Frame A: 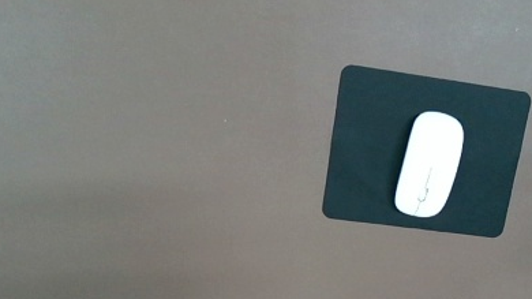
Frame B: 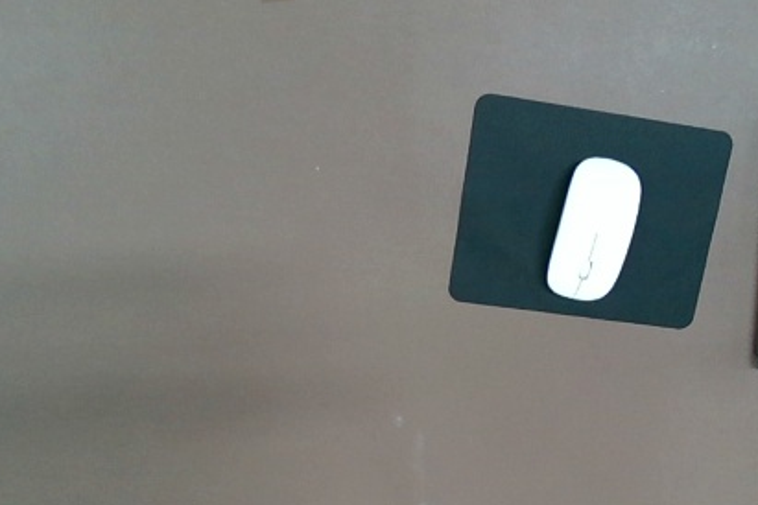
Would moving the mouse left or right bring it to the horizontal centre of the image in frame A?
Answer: left
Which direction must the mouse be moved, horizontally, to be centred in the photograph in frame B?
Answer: left
